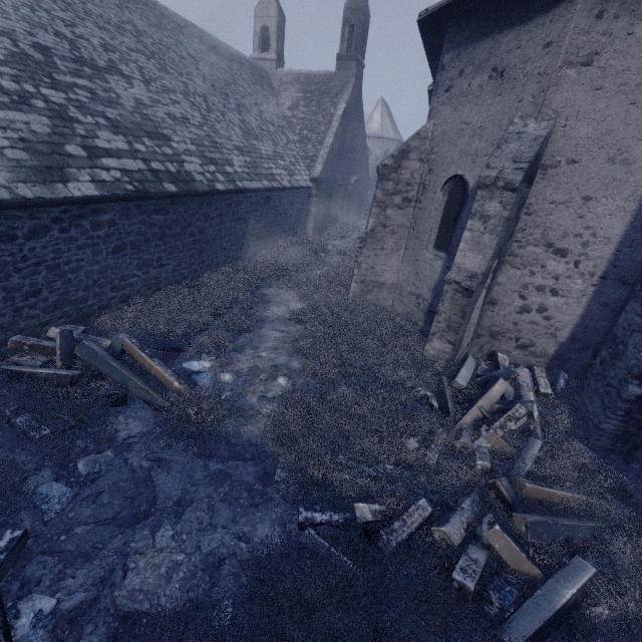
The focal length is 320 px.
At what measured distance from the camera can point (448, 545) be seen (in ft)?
11.3

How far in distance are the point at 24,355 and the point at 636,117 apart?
1099cm

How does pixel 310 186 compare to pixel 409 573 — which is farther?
pixel 310 186

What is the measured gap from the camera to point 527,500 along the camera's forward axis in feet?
13.7

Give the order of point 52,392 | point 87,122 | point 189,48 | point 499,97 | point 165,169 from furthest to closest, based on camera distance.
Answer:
1. point 189,48
2. point 165,169
3. point 87,122
4. point 499,97
5. point 52,392

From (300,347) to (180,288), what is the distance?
175 inches

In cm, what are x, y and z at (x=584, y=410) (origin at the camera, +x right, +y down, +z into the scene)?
(495, 169, 603)

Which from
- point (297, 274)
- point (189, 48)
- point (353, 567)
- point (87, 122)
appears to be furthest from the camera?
point (189, 48)

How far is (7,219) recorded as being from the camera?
5203mm

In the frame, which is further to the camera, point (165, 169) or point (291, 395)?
point (165, 169)

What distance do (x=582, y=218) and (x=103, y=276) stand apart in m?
9.75

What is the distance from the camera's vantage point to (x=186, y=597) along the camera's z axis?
312cm

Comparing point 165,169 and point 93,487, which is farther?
point 165,169

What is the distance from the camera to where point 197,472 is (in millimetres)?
4324

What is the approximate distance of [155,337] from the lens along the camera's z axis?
6.83 m

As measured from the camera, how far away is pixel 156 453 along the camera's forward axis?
443cm

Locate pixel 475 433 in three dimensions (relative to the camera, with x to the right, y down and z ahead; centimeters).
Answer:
(246, 179, 510)

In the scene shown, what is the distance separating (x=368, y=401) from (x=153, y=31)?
1544cm

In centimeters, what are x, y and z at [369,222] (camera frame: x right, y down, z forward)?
(137, -279, 907)

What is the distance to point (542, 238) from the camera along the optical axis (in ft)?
20.8

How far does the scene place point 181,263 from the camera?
362 inches

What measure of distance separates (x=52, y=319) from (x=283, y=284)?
19.8 feet

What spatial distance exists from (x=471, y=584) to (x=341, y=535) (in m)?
1.29
